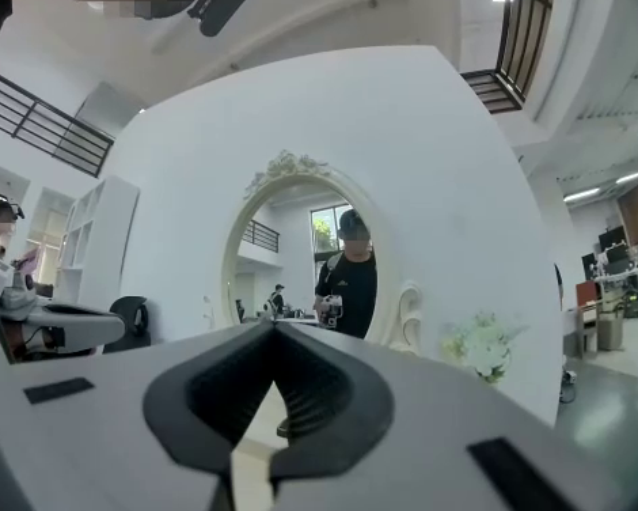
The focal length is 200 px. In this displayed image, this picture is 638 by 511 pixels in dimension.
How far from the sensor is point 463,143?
48.1 centimetres

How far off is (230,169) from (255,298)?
1.744 ft

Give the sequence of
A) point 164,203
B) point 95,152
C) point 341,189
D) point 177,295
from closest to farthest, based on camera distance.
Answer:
point 341,189, point 177,295, point 164,203, point 95,152

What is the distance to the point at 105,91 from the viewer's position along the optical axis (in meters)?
2.10

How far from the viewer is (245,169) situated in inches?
27.88

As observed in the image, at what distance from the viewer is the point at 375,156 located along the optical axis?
0.55m

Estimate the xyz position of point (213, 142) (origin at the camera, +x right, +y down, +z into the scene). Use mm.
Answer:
(-517, -567, 840)

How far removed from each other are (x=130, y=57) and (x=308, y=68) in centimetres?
528.8

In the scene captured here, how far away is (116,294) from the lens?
0.92 meters

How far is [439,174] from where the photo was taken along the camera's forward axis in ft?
1.60

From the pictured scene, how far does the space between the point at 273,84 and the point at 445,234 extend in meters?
1.00

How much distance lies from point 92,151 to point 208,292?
423.8 cm

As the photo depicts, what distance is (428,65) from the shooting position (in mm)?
553

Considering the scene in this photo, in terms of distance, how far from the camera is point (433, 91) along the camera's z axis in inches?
20.89

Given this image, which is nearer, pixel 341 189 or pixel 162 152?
pixel 341 189

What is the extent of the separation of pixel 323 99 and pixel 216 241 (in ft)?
2.23

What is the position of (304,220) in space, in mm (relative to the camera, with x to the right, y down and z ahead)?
(-42, -104, 615)

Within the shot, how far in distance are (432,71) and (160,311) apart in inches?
57.95

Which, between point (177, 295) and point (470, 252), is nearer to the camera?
point (470, 252)

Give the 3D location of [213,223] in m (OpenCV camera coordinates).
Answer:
(-0.398, -0.116, 0.705)

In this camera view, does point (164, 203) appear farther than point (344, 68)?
Yes

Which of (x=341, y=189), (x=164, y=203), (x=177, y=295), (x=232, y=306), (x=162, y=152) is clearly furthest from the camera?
(x=162, y=152)

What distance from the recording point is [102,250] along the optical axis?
2.761 ft
